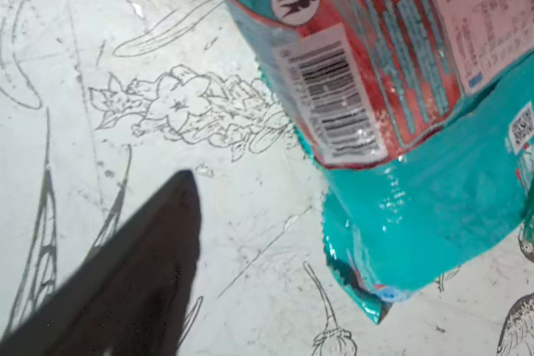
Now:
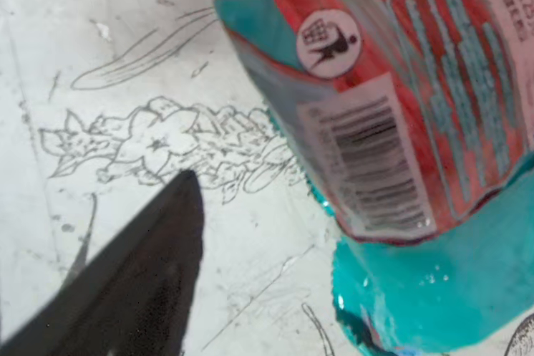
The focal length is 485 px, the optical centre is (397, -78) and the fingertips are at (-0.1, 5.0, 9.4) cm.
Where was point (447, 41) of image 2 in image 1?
[387, 0]
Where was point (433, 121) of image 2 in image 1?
[378, 61]
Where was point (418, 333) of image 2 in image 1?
[388, 261]
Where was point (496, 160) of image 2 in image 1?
[435, 99]
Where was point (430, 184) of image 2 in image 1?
[379, 115]
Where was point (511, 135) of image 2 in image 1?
[447, 78]
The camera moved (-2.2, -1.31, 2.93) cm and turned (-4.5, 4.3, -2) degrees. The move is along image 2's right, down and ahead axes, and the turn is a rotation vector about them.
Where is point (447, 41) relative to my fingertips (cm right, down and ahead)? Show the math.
Match in image 1: (387, 0)
Lens distortion: small
Without the rotation = (387, 0) rotated by (4.5, -4.3, 2) degrees = (349, -39)
Disparity in x = 349 − 447 = -98 px
Pixels from centre = 349 − 397 = -48 px
Depth = (focal length × move right − pixels from centre × move ahead) ÷ disparity = (485 × (-2.2) − (-48) × 2.93) ÷ (-98) = (-1067 − (-140.64)) ÷ (-98) = -926.36 ÷ (-98) = 9.5 cm
Right of the camera = (x − centre x) × depth ÷ focal length = (447 − 397) × 9.5 ÷ 485 = 1.0 cm
Down from the camera = (y − centre y) × depth ÷ focal length = (41 − (-78)) × 9.5 ÷ 485 = 2.3 cm
Offset = (right, down, depth) − fingertips = (1.0, 2.3, 9.5) − (-0.1, 5.0, 9.4) = (1.1, -2.7, 0.1) cm
Between the fingers? no
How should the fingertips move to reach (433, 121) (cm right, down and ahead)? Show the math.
Match in image 1: (378, 61)
Lens distortion: small
Without the rotation = (378, 61) rotated by (4.5, -4.3, 2) degrees = (338, 20)
Disparity in y = 20 − 121 = -101 px
Pixels from centre = 20 − (-78) = 98 px
Depth = (focal length × move down − pixels from centre × move ahead) ÷ disparity = (485 × (-1.31) − 98 × 2.93) ÷ (-101) = (-635.35 − 287.14) ÷ (-101) = -922.49 ÷ (-101) = 9.1 cm
Right of the camera ≈ 0.7 cm
Down from the camera ≈ 3.5 cm
Offset = (right, down, depth) − fingertips = (0.7, 3.5, 9.1) − (-0.1, 5.0, 9.4) = (0.8, -1.5, -0.3) cm
Between the fingers? maybe
